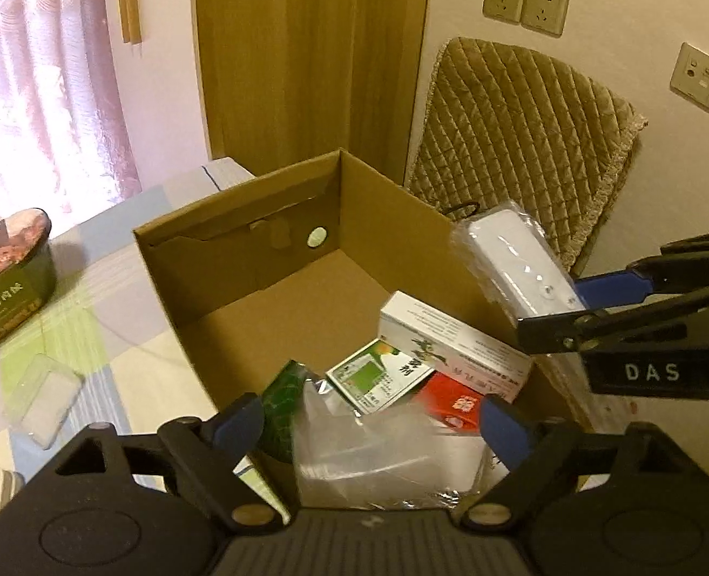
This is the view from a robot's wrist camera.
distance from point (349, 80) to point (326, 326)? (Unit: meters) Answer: about 0.54m
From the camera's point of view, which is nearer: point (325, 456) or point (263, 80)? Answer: point (325, 456)
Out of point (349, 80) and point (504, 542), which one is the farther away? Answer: point (349, 80)
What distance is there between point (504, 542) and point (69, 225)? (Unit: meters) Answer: about 1.60m
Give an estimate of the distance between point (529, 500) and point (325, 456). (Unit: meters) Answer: about 0.20m
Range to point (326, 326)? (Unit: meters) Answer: about 0.39m
